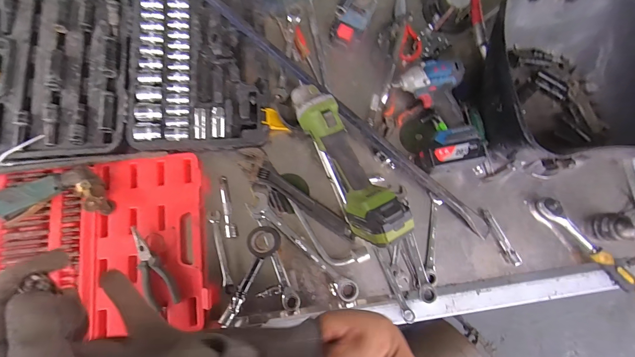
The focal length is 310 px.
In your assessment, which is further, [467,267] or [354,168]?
[467,267]

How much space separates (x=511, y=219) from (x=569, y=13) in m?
0.40

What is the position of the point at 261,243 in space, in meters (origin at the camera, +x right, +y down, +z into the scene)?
(-0.109, 0.125, 0.598)

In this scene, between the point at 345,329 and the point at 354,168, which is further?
the point at 354,168

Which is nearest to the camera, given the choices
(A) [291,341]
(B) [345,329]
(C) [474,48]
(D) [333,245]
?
(A) [291,341]

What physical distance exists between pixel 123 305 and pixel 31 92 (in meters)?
0.55

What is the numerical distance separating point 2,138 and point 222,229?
0.42 m

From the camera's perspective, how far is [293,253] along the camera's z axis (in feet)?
2.00

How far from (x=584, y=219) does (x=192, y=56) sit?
805mm

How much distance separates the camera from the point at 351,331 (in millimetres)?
352

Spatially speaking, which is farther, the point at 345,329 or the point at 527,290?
the point at 527,290

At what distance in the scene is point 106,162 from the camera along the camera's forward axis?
57.4 cm

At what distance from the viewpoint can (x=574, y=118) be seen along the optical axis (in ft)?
1.94

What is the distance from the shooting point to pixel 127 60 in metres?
0.59

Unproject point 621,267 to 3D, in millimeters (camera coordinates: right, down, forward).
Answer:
(511, 149, 520)

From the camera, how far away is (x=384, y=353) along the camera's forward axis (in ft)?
1.20

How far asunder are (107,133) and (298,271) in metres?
0.44

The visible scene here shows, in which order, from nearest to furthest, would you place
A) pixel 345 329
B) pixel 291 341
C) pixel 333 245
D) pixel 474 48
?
pixel 291 341 < pixel 345 329 < pixel 333 245 < pixel 474 48

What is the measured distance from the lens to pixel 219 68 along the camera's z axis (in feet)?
2.00

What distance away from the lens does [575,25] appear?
0.57 m

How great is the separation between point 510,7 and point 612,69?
21.0cm

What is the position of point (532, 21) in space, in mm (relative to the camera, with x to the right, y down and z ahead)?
(419, -305, 602)

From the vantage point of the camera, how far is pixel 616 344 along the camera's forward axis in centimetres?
82.2
